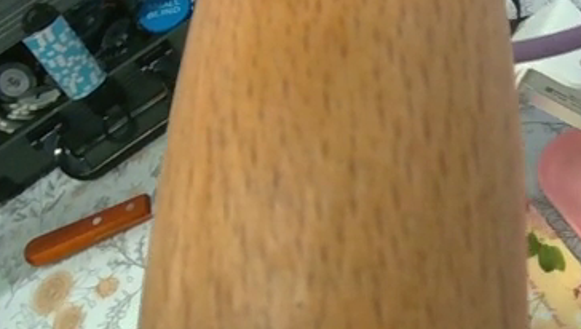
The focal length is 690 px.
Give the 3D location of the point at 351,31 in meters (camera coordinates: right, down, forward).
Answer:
(0.005, -0.011, 0.058)

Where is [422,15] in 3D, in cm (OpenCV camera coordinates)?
(1.2, -1.3, 6.0)

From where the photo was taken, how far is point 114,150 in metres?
0.65

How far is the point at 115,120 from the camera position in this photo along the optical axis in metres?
0.66

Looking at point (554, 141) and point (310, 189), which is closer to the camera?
point (310, 189)

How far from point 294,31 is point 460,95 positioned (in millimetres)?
15

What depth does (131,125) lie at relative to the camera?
650mm

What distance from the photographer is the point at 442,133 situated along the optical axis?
57mm

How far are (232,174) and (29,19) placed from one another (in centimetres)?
60.7

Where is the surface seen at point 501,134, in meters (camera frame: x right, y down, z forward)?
(0.019, -0.003, 0.061)

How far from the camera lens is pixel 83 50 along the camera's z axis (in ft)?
2.07

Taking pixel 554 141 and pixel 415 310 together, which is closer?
pixel 415 310

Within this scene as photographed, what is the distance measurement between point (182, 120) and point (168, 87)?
60.6 centimetres

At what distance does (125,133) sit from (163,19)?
0.11 meters

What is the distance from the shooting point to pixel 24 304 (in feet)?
1.92

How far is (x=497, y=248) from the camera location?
0.187 feet

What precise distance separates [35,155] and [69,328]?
0.20 m

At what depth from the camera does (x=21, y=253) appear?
0.63m

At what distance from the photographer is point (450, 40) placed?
0.06 meters

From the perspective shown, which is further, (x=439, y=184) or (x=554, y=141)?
(x=554, y=141)
